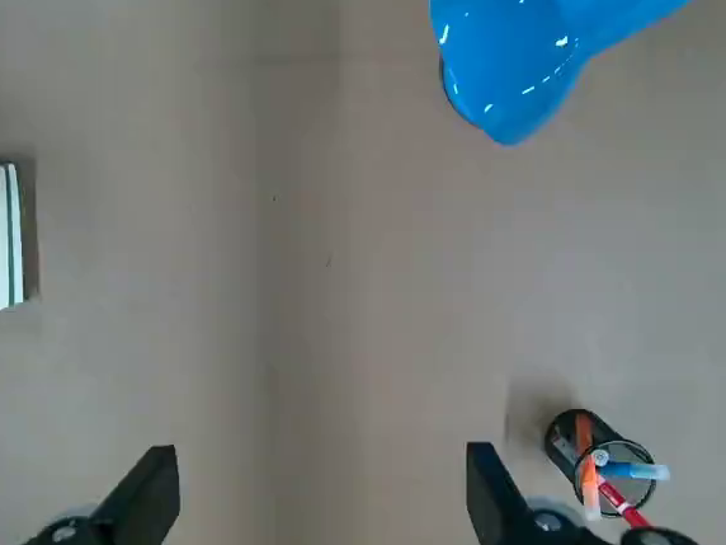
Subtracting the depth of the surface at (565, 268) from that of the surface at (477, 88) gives -30 centimeters.
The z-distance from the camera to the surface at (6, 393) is 61 centimeters.
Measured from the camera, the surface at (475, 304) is 60 centimeters away.
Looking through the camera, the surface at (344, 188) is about 59 centimeters away.
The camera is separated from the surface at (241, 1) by 57 centimeters.
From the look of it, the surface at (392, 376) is 61 centimeters from the camera.
